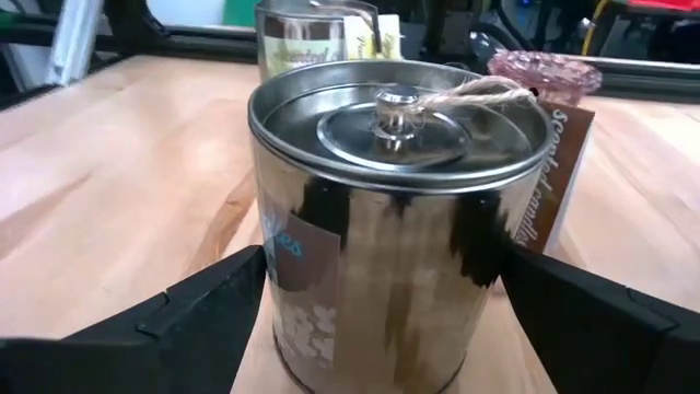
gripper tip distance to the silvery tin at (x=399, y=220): 4.2 cm
